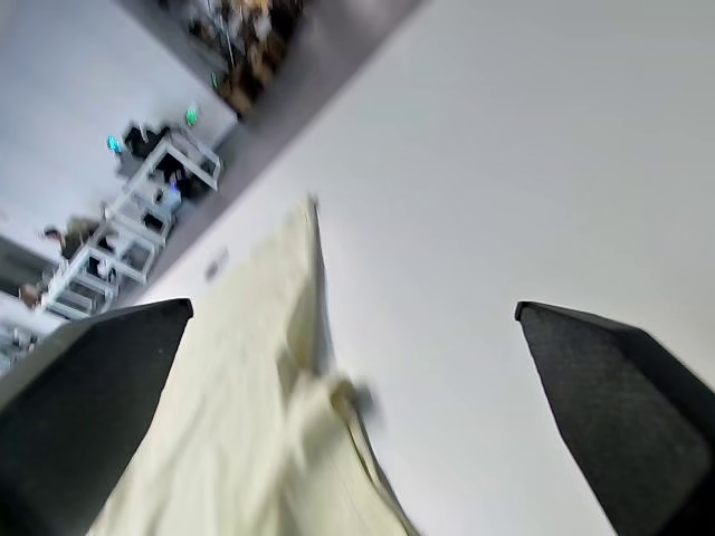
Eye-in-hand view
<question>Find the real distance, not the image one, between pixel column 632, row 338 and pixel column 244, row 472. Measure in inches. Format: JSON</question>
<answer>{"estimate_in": 11}</answer>
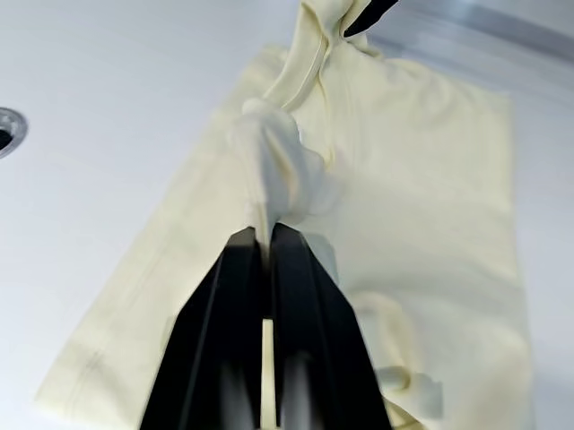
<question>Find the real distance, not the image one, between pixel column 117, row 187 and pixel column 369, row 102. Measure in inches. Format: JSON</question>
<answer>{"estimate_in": 9}</answer>
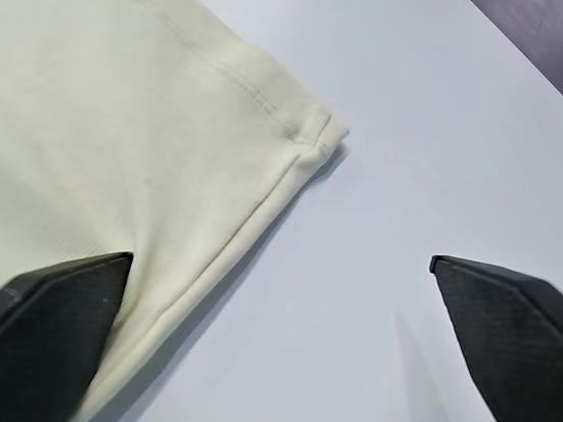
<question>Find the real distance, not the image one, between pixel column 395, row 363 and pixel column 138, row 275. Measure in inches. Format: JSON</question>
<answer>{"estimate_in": 4}</answer>
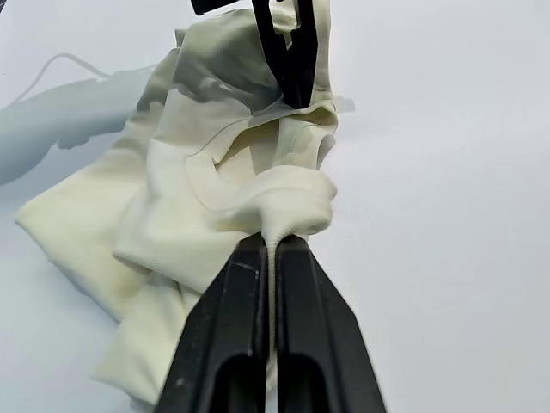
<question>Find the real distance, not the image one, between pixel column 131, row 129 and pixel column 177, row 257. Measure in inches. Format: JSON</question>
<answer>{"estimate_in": 5}</answer>
